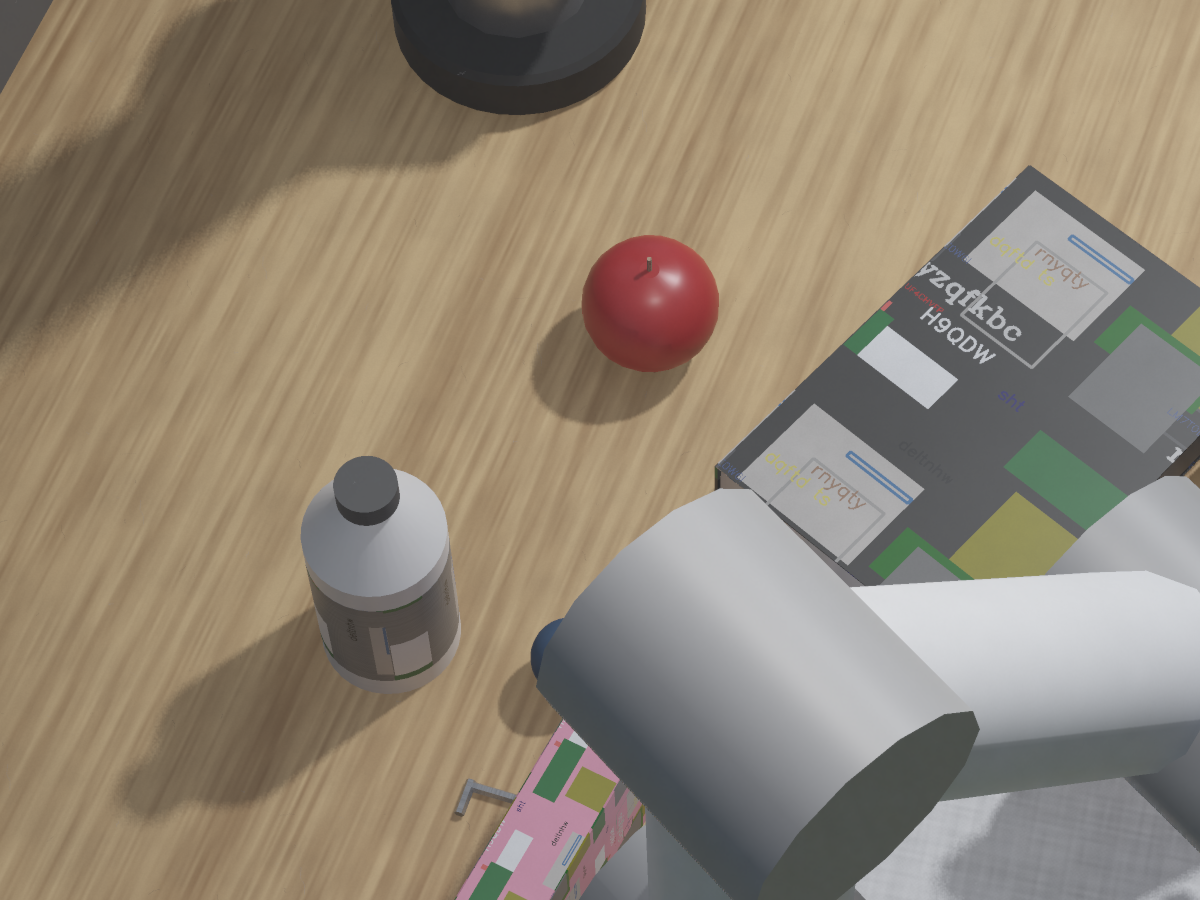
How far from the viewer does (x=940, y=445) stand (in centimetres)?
171.2

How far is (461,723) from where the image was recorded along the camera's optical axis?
1682 millimetres

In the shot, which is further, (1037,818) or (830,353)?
(830,353)

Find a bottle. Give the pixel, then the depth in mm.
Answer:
(381,577), 1594 mm

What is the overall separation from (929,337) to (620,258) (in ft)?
0.54

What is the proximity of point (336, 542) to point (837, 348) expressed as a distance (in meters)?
0.30

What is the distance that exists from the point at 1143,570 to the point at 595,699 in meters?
0.28

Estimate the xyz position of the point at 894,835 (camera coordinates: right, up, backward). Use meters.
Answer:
(0.104, -0.136, -1.205)

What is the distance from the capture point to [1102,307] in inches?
68.86

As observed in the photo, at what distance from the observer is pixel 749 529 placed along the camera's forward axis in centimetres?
117.8

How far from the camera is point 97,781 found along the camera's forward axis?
167.2cm

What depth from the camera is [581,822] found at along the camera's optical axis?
1554 millimetres

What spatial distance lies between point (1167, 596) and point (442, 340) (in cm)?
57.1

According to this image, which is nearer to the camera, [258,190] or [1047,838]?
[1047,838]

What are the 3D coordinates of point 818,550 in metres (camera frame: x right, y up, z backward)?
(0.108, -0.050, -1.693)

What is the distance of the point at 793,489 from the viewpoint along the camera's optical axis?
1.70 m

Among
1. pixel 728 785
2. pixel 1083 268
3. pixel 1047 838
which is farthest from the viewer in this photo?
pixel 1083 268

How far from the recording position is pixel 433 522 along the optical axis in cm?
160.8
